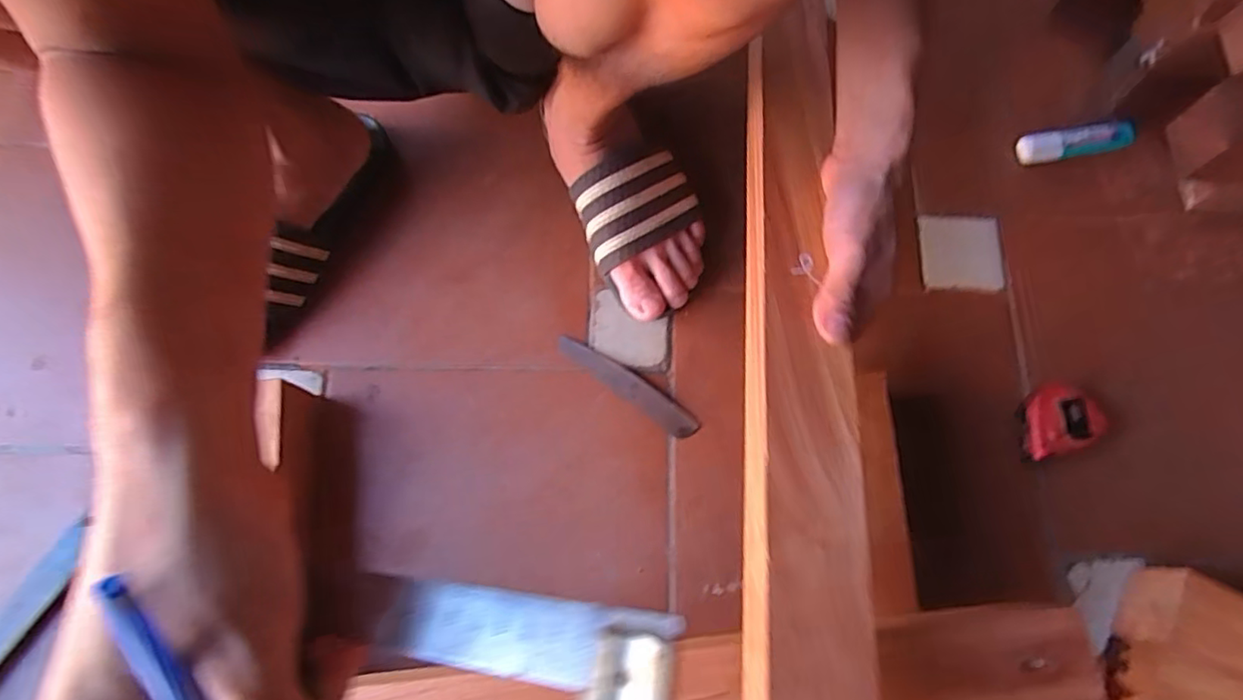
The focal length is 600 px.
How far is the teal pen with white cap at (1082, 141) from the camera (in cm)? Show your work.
Edge pixels: (1014, 152), (1135, 132)
True size ≈ 11.8 cm
Size in pixels = √((1135 - 1014)² + (152 - 132)²) = 123 px
Distance = focal length × true size / size in pixels = 600 × 11.8 / 123 = 57.6 cm
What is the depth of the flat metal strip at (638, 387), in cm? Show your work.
Edge pixels: (566, 336), (694, 435)
True size ≈ 14.1 cm
Size in pixels = √((694 - 566)² + (435 - 336)²) = 162 px
Distance = focal length × true size / size in pixels = 600 × 14.1 / 162 = 52.2 cm
